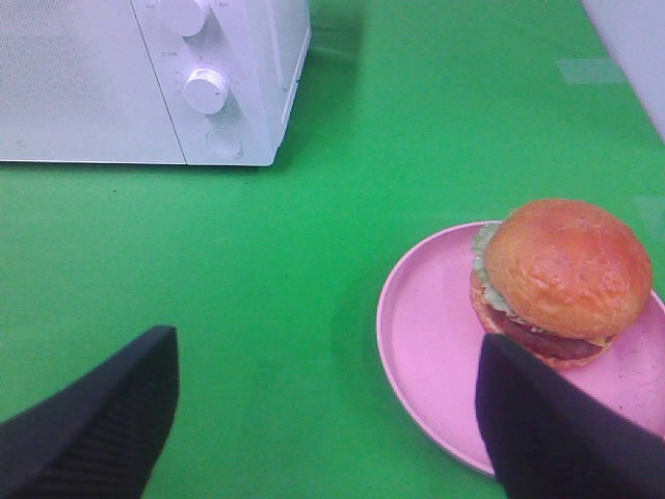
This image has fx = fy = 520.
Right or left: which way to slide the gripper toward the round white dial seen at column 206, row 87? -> left
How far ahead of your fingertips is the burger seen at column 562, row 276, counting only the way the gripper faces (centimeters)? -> 18.8 cm
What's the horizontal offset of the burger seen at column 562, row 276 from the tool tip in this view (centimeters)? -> 14.6 cm to the right
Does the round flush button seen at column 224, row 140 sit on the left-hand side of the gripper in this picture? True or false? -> true
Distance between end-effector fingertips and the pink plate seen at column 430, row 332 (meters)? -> 0.296 m
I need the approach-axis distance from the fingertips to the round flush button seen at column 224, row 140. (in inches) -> 16.1 in
